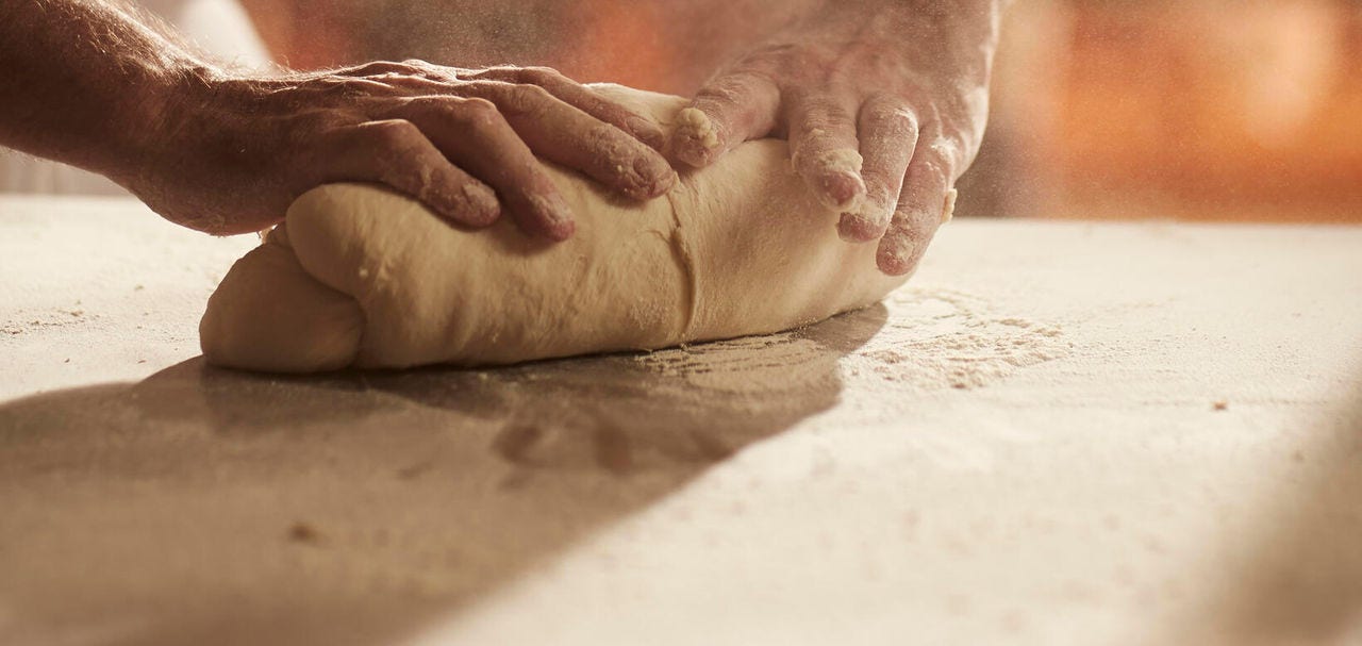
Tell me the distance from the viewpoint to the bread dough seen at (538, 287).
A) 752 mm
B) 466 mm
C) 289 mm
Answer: B) 466 mm
